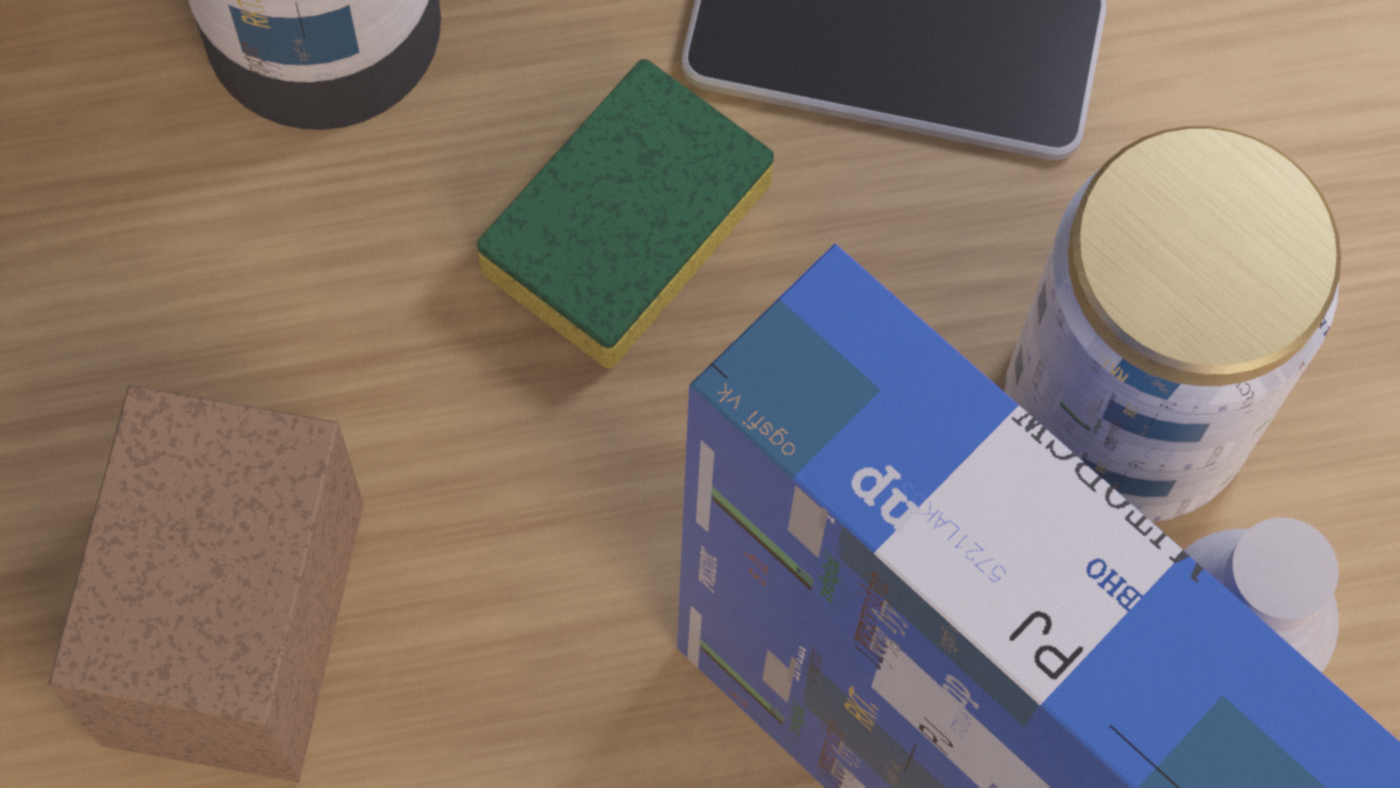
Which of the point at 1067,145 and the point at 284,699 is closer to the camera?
the point at 284,699

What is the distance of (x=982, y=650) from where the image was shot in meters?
0.676

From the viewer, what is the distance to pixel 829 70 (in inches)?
39.96

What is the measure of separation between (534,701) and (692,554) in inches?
5.39

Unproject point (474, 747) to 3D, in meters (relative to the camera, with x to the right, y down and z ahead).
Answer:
(-0.076, 0.119, 0.937)

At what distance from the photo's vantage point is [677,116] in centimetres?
98.7

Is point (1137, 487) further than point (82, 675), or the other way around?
point (1137, 487)

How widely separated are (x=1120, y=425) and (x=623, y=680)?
7.62 inches

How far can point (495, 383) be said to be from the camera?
980mm

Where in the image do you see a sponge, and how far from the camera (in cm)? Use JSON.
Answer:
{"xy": [625, 212], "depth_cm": 97.4}

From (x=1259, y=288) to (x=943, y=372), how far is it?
0.177 m

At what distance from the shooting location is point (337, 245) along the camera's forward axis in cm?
99.7

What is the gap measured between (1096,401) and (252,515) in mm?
267

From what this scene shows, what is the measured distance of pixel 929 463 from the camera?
0.691m

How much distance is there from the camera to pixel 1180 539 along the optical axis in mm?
966

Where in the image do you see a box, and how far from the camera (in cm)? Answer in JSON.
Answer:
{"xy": [210, 583], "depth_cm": 86.2}

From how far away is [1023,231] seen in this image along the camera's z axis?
1.004 meters

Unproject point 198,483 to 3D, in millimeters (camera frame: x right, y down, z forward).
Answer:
(-158, 28, 873)

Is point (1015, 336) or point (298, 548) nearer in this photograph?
point (298, 548)
